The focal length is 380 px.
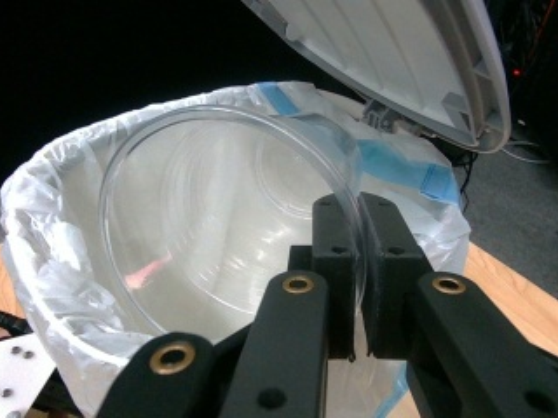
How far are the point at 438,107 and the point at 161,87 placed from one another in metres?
1.42

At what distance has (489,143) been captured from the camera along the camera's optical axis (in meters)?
0.16

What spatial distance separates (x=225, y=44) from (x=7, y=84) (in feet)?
2.36

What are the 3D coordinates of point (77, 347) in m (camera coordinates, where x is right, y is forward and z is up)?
(-0.065, 0.128, -0.045)

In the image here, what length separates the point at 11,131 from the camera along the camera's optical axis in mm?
1280

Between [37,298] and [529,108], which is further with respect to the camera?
[529,108]

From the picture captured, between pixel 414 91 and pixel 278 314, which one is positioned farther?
pixel 414 91

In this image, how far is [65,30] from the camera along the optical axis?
1215mm

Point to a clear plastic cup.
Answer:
[224,209]

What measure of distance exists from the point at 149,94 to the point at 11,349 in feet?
4.43

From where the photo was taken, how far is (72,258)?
0.17 m

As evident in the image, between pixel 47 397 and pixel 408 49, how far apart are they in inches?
12.95

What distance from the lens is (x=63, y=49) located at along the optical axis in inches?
48.82

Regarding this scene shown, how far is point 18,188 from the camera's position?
7.29 inches

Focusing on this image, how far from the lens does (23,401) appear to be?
21.9 cm

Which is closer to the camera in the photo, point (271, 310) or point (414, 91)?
point (271, 310)

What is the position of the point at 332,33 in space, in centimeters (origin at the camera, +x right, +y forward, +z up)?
(3.0, 21.1, 9.9)

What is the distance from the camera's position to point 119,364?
12.4 cm
